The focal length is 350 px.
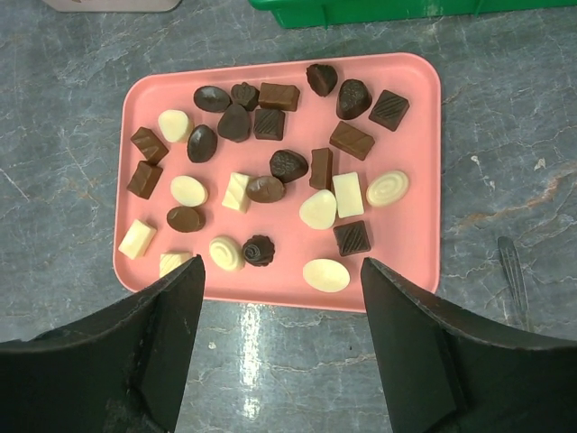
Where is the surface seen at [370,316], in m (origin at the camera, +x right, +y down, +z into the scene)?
(0.032, 0.038, 0.136)

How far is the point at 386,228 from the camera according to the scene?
303 mm

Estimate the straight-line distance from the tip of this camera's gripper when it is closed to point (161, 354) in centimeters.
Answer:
6.3

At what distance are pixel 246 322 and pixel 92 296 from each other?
0.578ft

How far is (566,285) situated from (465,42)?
0.213 m

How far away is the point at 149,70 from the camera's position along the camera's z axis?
37.5 centimetres

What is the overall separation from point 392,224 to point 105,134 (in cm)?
31.5

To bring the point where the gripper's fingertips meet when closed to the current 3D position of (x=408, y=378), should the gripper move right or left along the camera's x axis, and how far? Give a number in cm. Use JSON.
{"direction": "right", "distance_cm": 3.5}

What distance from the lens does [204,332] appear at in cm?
33.9

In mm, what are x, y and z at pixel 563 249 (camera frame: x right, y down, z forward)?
(214, 25, 270)

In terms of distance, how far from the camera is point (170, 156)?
1.170ft

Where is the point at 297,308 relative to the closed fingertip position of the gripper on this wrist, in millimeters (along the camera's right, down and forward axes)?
(12, 62, 169)

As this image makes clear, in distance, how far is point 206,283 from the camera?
0.339m

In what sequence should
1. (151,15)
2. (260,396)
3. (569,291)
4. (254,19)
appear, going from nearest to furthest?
(569,291) → (260,396) → (254,19) → (151,15)

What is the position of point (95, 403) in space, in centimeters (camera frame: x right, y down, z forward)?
(-3.6, 3.5, 6.5)

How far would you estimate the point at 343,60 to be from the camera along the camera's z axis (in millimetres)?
312

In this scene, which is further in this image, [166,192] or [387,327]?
[166,192]

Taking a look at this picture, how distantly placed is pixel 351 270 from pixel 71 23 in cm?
42.0

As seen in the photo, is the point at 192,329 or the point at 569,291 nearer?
the point at 192,329

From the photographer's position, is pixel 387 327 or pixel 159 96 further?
pixel 159 96

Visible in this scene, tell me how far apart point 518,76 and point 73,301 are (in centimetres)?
47.9

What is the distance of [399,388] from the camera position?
0.102 meters

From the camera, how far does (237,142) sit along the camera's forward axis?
33.5cm

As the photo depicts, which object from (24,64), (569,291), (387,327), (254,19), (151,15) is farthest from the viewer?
(24,64)

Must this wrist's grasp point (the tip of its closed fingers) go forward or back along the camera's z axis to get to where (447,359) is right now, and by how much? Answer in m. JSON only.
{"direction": "back", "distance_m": 0.077}

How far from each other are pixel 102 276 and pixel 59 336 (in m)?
0.336

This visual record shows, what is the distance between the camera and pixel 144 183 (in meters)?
0.346
